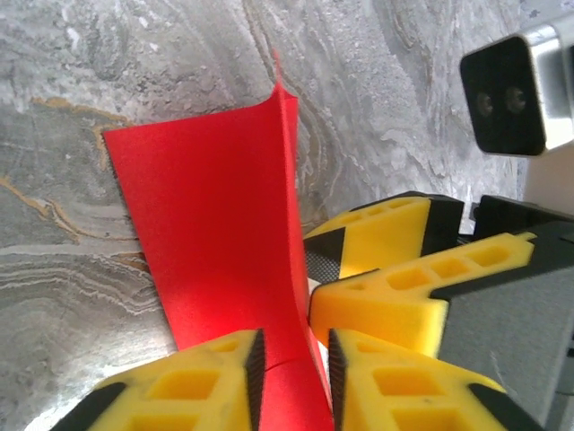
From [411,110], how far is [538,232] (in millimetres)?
164

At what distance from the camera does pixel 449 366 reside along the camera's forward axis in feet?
0.22

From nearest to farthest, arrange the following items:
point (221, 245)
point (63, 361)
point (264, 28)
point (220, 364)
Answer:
point (220, 364) → point (63, 361) → point (221, 245) → point (264, 28)

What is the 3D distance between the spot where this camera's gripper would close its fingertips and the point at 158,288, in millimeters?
46

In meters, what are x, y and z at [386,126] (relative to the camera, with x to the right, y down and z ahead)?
(0.059, -0.056, 0.219)

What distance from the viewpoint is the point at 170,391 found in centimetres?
6.6

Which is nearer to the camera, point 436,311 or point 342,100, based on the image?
point 436,311

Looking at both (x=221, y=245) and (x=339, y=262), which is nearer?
(x=221, y=245)

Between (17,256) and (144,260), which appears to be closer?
(17,256)

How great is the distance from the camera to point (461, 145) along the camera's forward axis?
13.30 inches

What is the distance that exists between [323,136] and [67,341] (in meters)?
0.13

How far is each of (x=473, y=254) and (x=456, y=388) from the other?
0.05m

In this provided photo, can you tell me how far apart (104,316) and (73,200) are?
33 millimetres

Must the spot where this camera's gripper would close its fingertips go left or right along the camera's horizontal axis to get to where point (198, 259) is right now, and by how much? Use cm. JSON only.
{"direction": "left", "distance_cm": 3.1}

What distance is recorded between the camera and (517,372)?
3.47 inches

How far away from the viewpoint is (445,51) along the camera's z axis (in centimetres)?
29.5

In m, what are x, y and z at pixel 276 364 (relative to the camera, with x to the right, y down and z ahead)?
(-0.006, 0.056, 0.132)

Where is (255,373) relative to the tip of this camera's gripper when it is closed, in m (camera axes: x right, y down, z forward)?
(-0.009, -0.001, -0.016)

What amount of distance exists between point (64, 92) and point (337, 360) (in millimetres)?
93

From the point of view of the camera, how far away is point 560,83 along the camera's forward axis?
0.11m

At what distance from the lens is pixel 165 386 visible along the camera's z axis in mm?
65

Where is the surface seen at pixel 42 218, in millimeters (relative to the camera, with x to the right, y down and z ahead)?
(-61, 1, 85)

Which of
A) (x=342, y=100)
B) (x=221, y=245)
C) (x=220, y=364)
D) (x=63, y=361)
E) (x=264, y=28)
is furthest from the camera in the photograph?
(x=342, y=100)

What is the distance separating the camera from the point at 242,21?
130 millimetres

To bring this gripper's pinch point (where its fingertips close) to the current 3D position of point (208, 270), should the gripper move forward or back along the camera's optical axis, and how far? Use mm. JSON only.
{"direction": "forward", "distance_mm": 23}

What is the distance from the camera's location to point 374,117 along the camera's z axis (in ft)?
0.68
